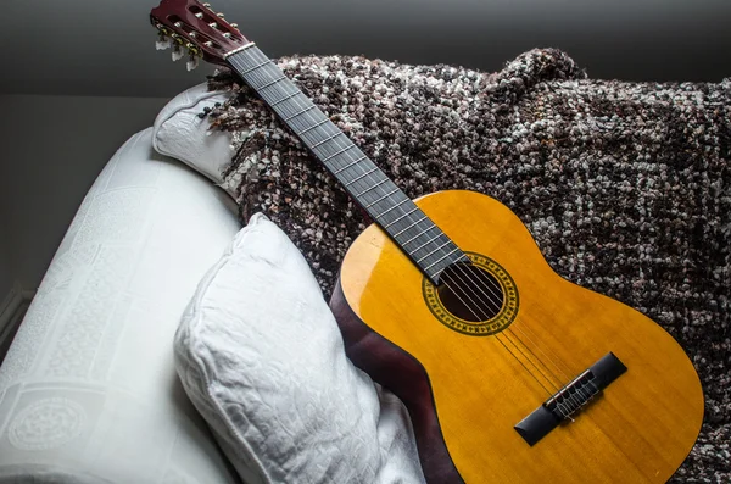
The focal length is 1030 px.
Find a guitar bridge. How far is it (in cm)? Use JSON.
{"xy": [570, 399], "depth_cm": 139.9}
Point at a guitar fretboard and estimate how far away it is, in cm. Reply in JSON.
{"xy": [350, 166], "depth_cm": 154.5}
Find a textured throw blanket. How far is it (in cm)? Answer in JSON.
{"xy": [542, 167], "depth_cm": 159.8}
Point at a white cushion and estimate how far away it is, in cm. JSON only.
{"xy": [194, 132], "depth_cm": 156.3}
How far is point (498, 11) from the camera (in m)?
1.942
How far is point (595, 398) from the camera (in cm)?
140.6
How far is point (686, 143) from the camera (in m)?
1.580
